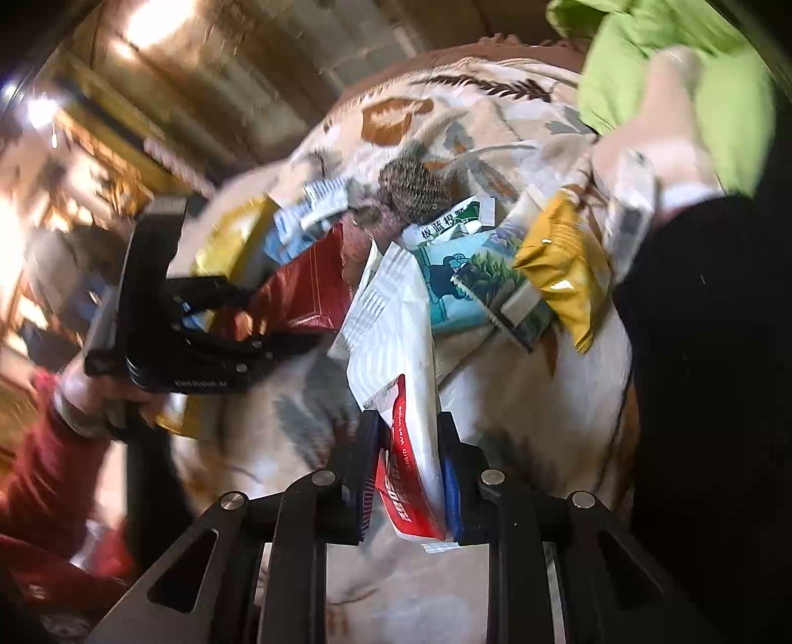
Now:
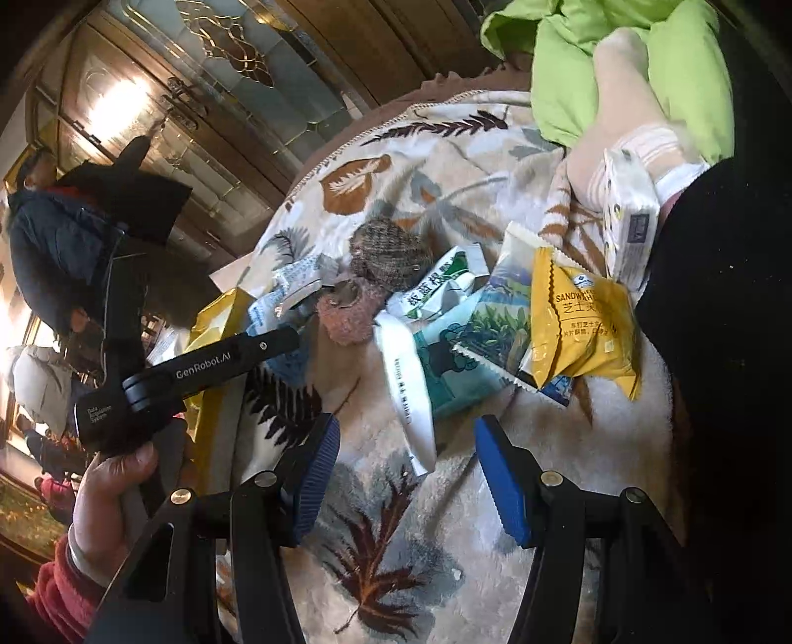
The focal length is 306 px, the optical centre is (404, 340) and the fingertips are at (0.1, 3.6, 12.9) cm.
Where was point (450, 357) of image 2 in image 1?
[447, 286]
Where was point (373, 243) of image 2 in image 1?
[401, 178]
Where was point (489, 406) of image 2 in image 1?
[469, 335]
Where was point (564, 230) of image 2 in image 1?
[574, 206]
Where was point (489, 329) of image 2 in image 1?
[484, 271]
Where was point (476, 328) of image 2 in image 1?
[473, 268]
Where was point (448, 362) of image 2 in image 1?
[448, 287]
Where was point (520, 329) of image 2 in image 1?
[510, 279]
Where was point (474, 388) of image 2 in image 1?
[463, 317]
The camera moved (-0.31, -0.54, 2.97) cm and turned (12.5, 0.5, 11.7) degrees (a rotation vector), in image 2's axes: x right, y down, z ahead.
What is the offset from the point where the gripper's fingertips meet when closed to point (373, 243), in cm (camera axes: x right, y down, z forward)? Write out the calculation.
Match in image 1: (401, 178)
Lens distortion: too large to triangulate
Depth: about 20.4 cm
Right of the camera: about -2.1 cm
Down from the camera: about -6.7 cm
Offset = (right, down, depth) - fingertips = (-2.1, -6.7, 20.4) - (0.1, 3.6, 12.9) = (-2.2, -10.3, 7.5) cm
Would closing now pinch that exact spot? no
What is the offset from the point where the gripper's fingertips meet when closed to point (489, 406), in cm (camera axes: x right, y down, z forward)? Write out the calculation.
Match in image 1: (469, 335)
Lens distortion: too large to triangulate
Depth: about 16.3 cm
Right of the camera: about 4.8 cm
Down from the camera: about 3.7 cm
Offset = (right, down, depth) - fingertips = (4.8, 3.7, 16.3) - (0.1, 3.6, 12.9) = (4.7, 0.1, 3.4) cm
Would closing now pinch that exact spot? no
